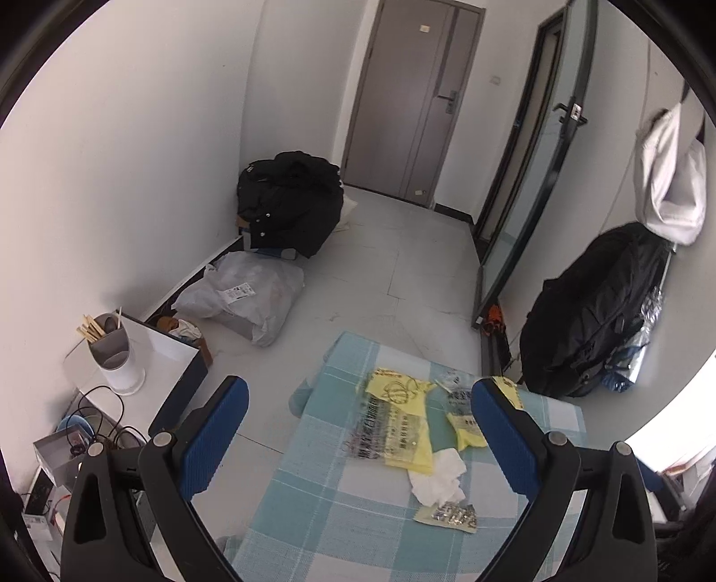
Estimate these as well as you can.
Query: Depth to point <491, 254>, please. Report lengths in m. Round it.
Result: 1.38 meters
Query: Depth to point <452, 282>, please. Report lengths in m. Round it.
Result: 1.39 meters
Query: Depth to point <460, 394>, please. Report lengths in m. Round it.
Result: 0.32 meters
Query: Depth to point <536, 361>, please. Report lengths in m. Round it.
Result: 0.55 meters
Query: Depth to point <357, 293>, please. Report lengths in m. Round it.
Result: 1.15 meters
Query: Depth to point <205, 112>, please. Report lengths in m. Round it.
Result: 0.63 meters
